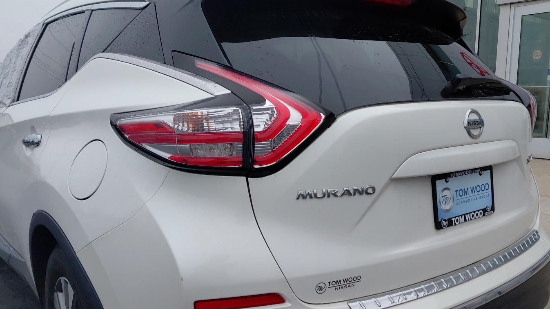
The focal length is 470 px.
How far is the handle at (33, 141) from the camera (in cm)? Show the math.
Endpoints: (22, 140), (41, 140)
Physical size ~ 6.7 cm
Apparent size = 41 - 22 = 19 px
Depth = focal length * physical size / apparent size = 470 * 6.7 / 19 = 165.7 cm
